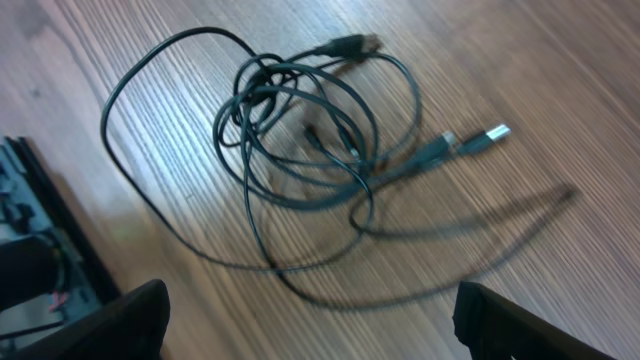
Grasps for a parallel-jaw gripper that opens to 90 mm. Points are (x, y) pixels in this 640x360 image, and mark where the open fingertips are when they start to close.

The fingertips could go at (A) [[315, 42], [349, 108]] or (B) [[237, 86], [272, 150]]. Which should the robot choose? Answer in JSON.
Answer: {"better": "B", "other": "slips"}

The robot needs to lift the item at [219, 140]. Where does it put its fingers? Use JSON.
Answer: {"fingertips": [[248, 75], [272, 144]]}

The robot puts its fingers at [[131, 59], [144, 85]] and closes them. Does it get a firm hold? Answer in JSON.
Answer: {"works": true}

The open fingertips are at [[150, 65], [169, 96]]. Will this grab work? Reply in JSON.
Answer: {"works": false, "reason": "misses"}

